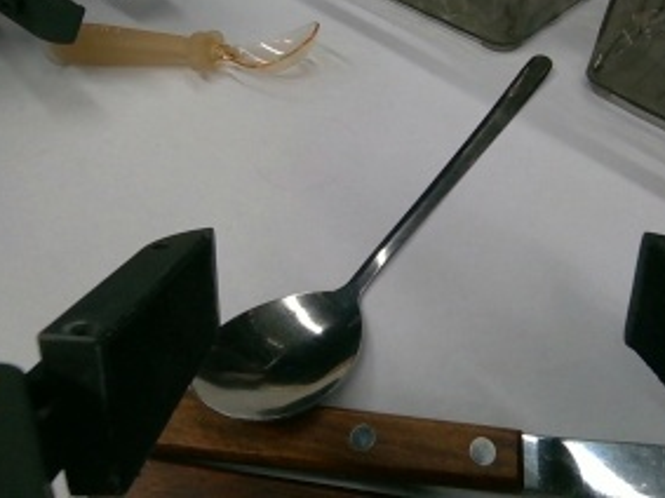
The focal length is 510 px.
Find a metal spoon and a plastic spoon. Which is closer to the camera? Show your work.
Metal spoon: at (283, 353), depth ≈ 12.2 cm
Plastic spoon: at (109, 45), depth ≈ 23.1 cm
Comparison: 12.2 < 23.1
Closer to the camera: metal spoon
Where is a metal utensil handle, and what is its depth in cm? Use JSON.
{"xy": [532, 76], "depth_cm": 21.1}
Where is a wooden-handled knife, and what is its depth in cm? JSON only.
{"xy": [341, 445], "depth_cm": 11.8}
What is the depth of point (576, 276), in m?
0.152
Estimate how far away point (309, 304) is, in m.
0.136
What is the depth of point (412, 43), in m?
0.231
